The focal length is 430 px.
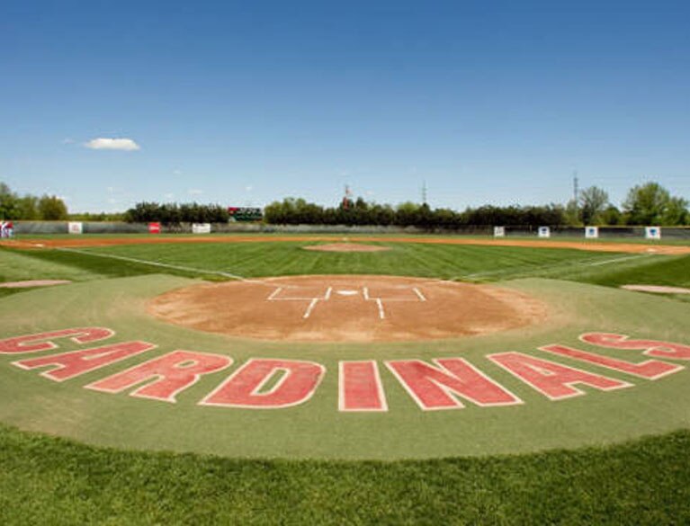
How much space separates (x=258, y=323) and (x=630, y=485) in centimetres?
938

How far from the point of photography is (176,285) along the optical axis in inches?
744

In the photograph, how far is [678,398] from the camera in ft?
22.6

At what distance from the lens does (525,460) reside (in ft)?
16.2

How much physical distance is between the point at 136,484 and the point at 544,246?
48889 millimetres

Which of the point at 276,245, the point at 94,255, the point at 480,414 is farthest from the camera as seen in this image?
the point at 276,245

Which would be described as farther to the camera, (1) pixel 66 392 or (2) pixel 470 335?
(2) pixel 470 335

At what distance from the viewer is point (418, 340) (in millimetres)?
10539

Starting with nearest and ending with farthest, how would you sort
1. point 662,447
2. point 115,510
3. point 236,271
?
point 115,510
point 662,447
point 236,271

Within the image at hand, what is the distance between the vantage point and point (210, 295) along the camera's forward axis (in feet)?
54.0

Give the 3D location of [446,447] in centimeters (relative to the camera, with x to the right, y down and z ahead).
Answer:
(124, 226, 530)

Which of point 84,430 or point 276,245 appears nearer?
point 84,430

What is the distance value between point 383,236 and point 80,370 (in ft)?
226

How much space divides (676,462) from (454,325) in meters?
7.21

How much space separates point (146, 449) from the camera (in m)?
5.19

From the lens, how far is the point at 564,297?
16328 mm

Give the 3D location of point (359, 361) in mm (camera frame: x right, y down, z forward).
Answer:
(297, 2025, 8945)

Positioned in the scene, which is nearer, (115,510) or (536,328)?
(115,510)

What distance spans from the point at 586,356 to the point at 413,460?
6.08 metres

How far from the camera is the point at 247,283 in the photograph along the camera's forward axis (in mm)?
19375

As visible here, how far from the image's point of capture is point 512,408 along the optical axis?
6.46 meters

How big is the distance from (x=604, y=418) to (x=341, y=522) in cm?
428

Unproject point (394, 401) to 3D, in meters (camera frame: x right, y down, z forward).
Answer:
(0.78, 2.18, 6.82)
